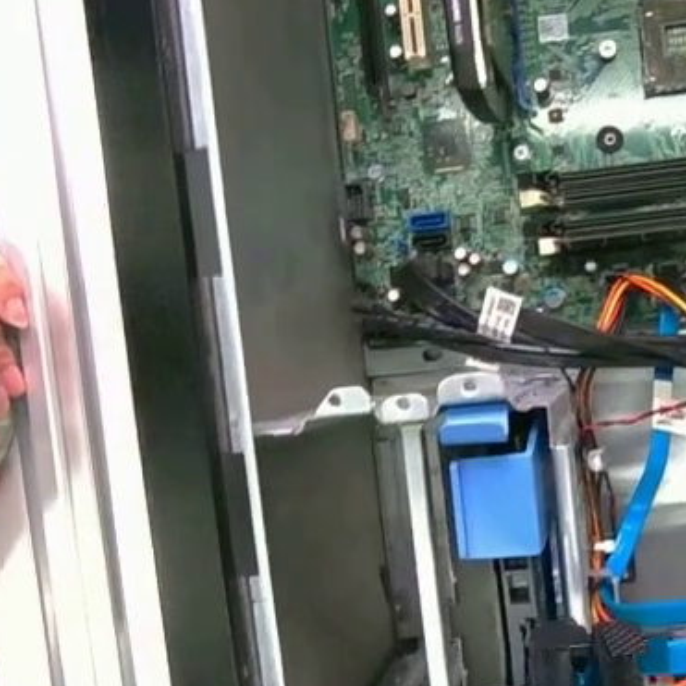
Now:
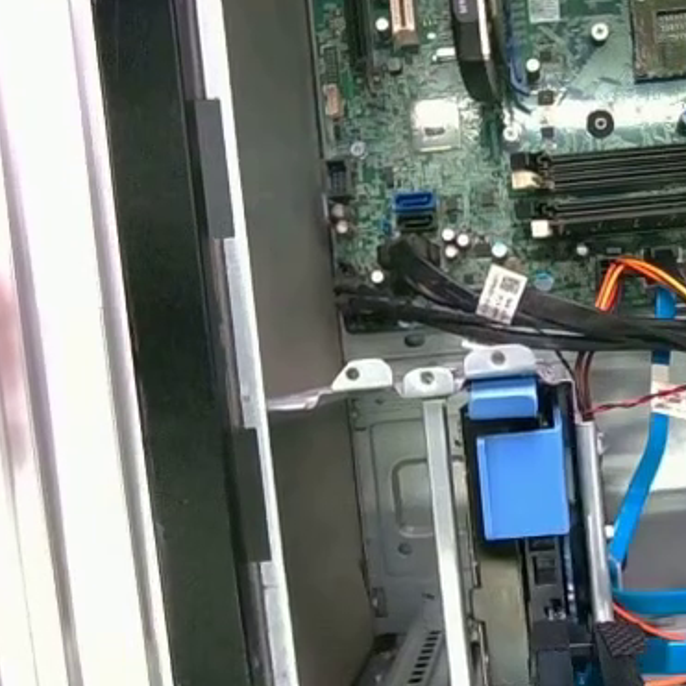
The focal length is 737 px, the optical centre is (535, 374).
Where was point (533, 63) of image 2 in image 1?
[541, 83]
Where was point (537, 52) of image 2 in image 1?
[546, 71]
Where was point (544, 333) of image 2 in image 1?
[544, 351]
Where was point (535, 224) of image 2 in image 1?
[542, 242]
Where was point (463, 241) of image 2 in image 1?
[474, 259]
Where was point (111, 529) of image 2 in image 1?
hidden
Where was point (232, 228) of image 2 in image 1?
[219, 267]
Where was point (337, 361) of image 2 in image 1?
[358, 376]
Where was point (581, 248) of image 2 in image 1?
[590, 264]
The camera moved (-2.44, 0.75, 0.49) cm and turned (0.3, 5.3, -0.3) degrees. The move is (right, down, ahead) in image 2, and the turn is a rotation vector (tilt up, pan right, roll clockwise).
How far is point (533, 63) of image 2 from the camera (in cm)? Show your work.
Same point in image 1: (541, 83)
Lens distortion: small
Without the rotation = (541, 83) rotated by (-0.3, -5.3, 0.3) degrees = (474, 86)
Parallax in x = 474 - 533 = -59 px
Pixels from centre = 474 - 535 = -61 px
Depth = (focal length * move right - pixels from centre * move ahead) / parallax = (737 * (-2.44) - (-61) * 0.49) / (-59) = (-1798.28 - (-29.89)) / (-59) = -1768.39 / (-59) = 30.0 cm
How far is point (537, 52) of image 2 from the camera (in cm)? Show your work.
Same point in image 1: (546, 71)
Lens distortion: small
Without the rotation = (546, 71) rotated by (-0.3, -5.3, 0.3) degrees = (479, 75)
Parallax in x = 479 - 537 = -58 px
Pixels from centre = 479 - 535 = -56 px
Depth = (focal length * move right - pixels from centre * move ahead) / parallax = (737 * (-2.44) - (-56) * 0.49) / (-58) = (-1798.28 - (-27.44)) / (-58) = -1770.84 / (-58) = 30.5 cm
